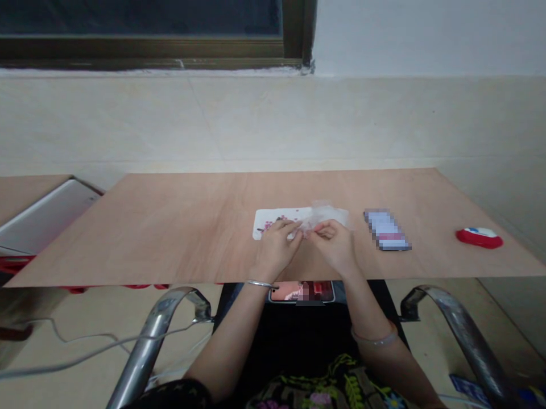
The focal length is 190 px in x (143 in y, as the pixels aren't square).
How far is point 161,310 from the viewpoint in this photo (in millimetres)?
338

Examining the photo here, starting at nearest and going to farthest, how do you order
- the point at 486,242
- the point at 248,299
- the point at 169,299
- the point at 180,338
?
the point at 248,299 < the point at 169,299 < the point at 486,242 < the point at 180,338

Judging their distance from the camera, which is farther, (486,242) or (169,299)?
(486,242)

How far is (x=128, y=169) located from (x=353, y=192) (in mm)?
833

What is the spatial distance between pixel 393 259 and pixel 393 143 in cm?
49.6

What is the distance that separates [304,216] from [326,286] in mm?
242

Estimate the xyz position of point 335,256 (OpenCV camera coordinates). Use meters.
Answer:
(0.095, 0.105, 0.269)

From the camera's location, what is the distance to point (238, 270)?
44.3 cm

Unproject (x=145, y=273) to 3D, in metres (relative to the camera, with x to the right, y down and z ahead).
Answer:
(-0.282, 0.208, 0.447)

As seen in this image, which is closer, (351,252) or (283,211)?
(351,252)

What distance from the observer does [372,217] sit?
1.651 ft

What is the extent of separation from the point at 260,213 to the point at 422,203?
1.654 ft

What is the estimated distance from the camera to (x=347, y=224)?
497 mm

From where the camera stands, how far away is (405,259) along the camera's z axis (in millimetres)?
406

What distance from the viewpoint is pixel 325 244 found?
11.29 inches

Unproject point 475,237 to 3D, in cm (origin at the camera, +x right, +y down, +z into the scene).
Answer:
(51.0, 11.1, 41.0)

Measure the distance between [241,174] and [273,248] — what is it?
1.812 feet

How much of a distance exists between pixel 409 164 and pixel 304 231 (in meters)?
0.611

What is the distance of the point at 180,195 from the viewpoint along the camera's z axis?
67.1 centimetres

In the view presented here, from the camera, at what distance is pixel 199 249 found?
49.5 centimetres

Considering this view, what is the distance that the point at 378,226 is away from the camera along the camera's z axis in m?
0.478

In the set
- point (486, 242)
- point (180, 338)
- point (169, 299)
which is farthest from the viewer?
point (180, 338)
